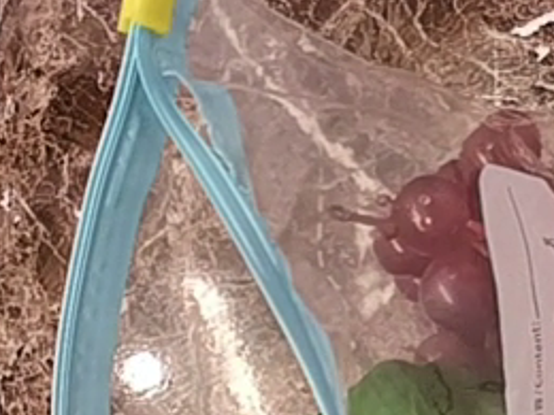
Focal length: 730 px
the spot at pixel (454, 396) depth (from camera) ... 0.166 m.
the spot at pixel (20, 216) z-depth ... 0.380 m.
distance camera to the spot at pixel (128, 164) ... 0.145 m.
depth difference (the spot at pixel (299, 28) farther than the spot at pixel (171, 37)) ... 0.194 m.
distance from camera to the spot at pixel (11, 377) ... 0.345 m.
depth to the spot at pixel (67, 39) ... 0.413 m.
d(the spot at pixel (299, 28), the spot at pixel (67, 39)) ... 0.157 m.
